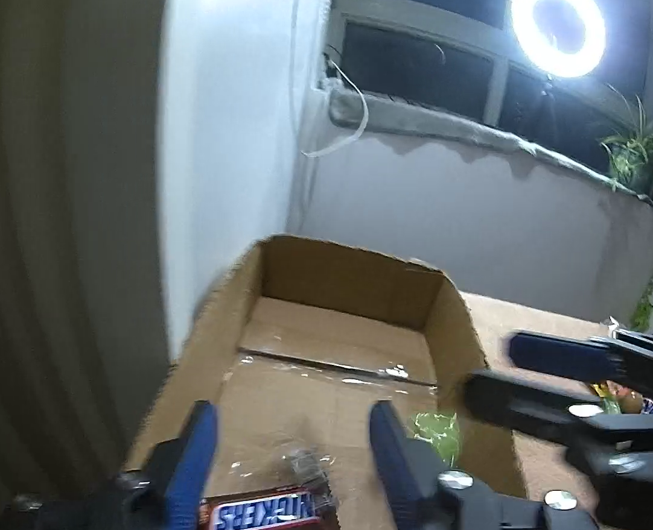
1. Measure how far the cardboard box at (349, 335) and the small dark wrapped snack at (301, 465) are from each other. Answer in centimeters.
Roughly 13.2 cm.
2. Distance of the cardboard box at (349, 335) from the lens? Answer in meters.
Roughly 0.304 m.
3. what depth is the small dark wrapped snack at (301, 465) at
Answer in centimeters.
Roughly 18.9 cm.
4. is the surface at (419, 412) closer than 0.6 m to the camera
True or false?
True.
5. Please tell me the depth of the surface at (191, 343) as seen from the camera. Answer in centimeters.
Roughly 18.1 cm.
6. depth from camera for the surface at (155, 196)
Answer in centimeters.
Roughly 12.4 cm.
